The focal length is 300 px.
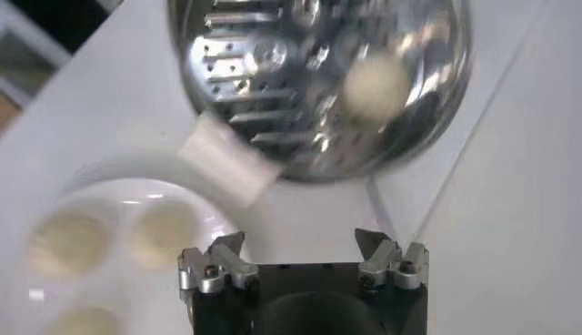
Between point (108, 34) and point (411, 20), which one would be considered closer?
point (411, 20)

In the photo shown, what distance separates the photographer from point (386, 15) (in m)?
0.335

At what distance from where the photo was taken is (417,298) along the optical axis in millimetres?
145

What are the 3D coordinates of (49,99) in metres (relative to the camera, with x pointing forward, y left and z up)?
(0.410, 0.337, 0.101)

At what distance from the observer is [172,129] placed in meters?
0.444

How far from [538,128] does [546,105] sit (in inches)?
2.19

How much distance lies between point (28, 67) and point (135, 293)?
962 mm

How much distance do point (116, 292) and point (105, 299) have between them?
0.017m

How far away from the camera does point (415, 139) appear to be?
0.993 feet

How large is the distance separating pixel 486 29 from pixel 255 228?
0.595 meters

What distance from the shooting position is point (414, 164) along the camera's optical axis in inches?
20.99

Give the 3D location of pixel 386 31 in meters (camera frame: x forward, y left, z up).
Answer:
(0.335, -0.105, 0.159)

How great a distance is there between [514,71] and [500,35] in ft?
0.258

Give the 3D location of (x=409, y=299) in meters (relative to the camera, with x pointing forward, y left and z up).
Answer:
(0.144, -0.056, -0.061)

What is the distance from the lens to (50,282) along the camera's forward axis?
39.3 centimetres

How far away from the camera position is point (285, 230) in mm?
472

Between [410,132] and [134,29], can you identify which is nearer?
[410,132]

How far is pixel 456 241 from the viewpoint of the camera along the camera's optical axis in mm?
538

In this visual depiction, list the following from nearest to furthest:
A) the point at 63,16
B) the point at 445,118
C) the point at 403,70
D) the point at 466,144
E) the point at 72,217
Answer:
the point at 445,118, the point at 403,70, the point at 72,217, the point at 466,144, the point at 63,16

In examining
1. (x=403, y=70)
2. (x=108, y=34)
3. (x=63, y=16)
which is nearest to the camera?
(x=403, y=70)

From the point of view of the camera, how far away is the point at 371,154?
1.060 ft

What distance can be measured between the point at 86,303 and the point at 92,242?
0.286 ft

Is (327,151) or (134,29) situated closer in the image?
(327,151)
